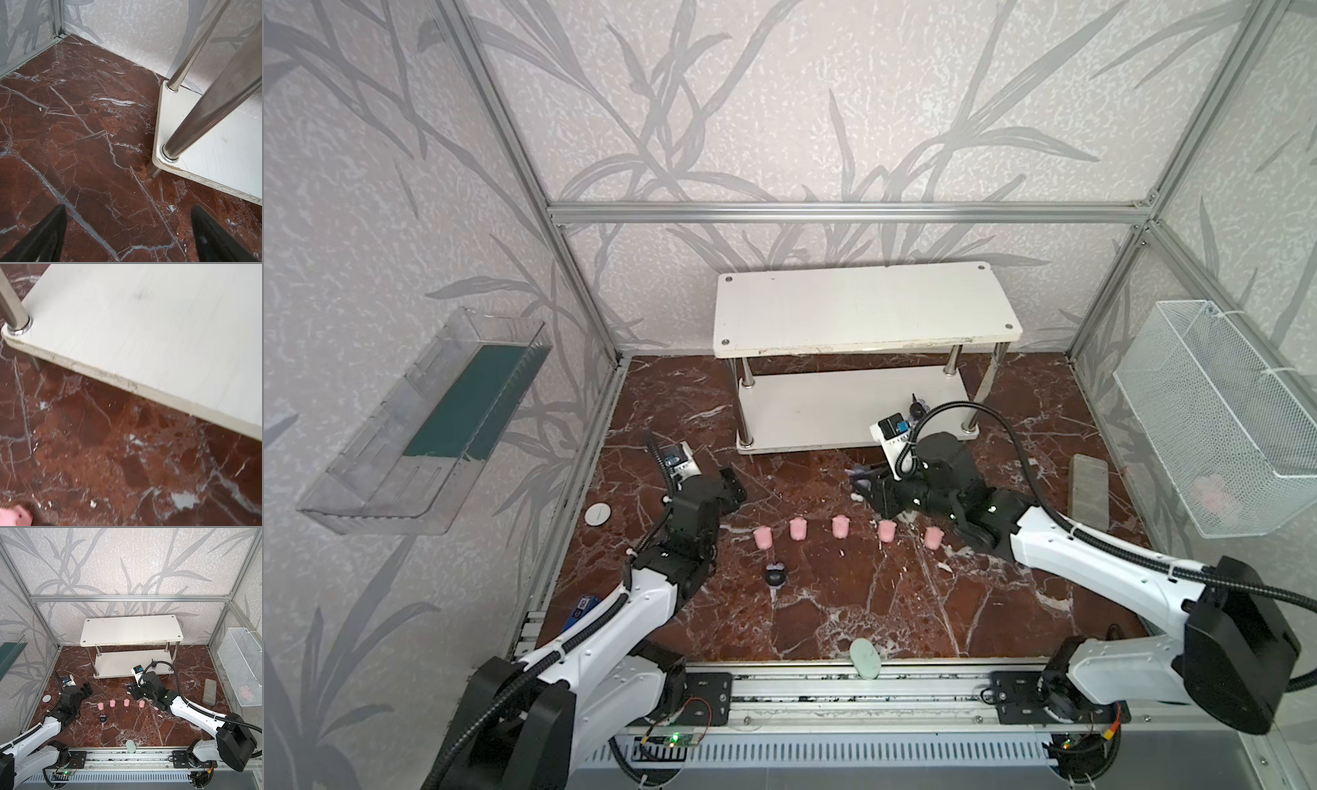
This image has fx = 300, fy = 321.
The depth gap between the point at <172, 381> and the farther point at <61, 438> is 5 centimetres.
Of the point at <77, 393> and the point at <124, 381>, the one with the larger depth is the point at <77, 393>.
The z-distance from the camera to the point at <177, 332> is 29 centimetres.
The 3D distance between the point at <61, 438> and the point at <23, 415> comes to 6 centimetres.
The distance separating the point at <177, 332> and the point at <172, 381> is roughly 5 centimetres.
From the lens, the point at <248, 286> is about 30 centimetres away.
